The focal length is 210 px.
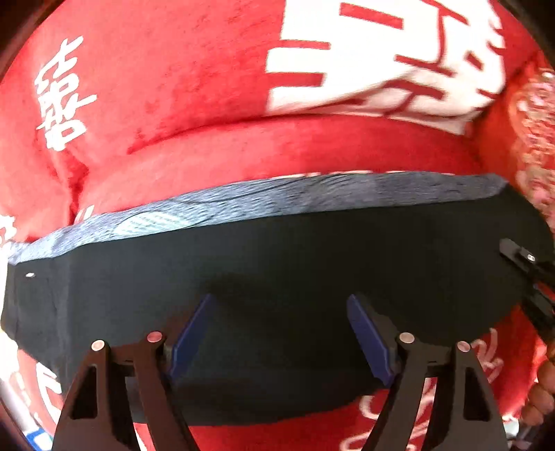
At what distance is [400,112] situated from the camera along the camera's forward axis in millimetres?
209

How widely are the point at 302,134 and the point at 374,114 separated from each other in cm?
10.5

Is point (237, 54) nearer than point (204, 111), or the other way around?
point (237, 54)

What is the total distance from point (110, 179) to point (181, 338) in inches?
9.72

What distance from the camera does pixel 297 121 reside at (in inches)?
8.43

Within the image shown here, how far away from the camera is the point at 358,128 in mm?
220

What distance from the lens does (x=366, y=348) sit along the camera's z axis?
83 mm

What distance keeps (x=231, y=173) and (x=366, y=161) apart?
0.14 meters

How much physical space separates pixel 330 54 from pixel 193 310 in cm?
21.6

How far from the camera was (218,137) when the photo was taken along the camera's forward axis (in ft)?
0.68

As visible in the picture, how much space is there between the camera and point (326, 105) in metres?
0.20

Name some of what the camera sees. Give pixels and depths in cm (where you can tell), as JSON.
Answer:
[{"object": "red blanket", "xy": [208, 104], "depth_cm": 17.1}, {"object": "grey patterned band", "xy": [242, 204]}]

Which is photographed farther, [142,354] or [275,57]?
[275,57]

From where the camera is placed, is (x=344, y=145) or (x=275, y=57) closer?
(x=275, y=57)

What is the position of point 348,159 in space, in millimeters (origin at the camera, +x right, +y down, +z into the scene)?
(74, -81, 209)

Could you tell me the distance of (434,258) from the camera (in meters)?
0.15

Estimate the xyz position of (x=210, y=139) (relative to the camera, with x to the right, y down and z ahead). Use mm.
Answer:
(-74, -103, 207)

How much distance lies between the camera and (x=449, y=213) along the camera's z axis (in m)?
0.16
